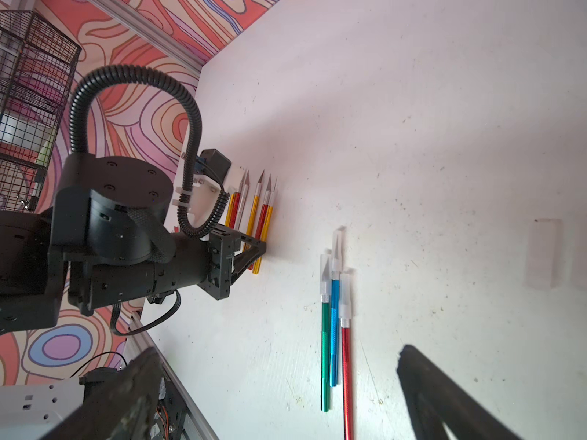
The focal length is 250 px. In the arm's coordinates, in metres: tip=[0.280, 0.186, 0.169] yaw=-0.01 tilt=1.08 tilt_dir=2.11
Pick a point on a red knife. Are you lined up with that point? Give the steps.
Red knife: pixel (347, 374)
Going straight down, the gripper lands at: (416, 344)
Offset right in the image ≈ -0.066 m
Offset up in the image ≈ -0.026 m
Image right, in the arm's axes = (cos(yaw), sin(yaw)) = (cos(-0.01), sin(-0.01)) = (1.000, -0.010)
Image up, in the arm's axes = (-sin(yaw), cos(yaw)) = (0.010, 1.000)
Move = offset right × image right + offset up × image up = -0.066 × (1.000, -0.010) + (-0.026) × (0.010, 1.000) = (-0.066, -0.025) m
Target = tip + move = (0.280, 0.186) + (-0.066, -0.025) = (0.214, 0.161) m
Length of the move = √((-0.066)² + (-0.025)²) = 0.071 m
Lined up (within 0.02 m)? 0.071 ≥ 0.02, so no
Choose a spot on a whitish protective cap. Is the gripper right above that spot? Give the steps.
Whitish protective cap: pixel (325, 277)
Going straight down, the gripper lands at: (416, 344)
Offset right in the image ≈ -0.080 m
Offset up in the image ≈ 0.059 m
Image right, in the arm's axes = (cos(yaw), sin(yaw)) = (cos(-0.01), sin(-0.01)) = (1.000, -0.010)
Image up, in the arm's axes = (-sin(yaw), cos(yaw)) = (0.010, 1.000)
Move = offset right × image right + offset up × image up = -0.080 × (1.000, -0.010) + 0.059 × (0.010, 1.000) = (-0.079, 0.060) m
Target = tip + move = (0.280, 0.186) + (-0.079, 0.060) = (0.201, 0.246) m
Length of the move = √((-0.079)² + 0.060²) = 0.099 m
Lined up (within 0.02 m)? 0.099 ≥ 0.02, so no
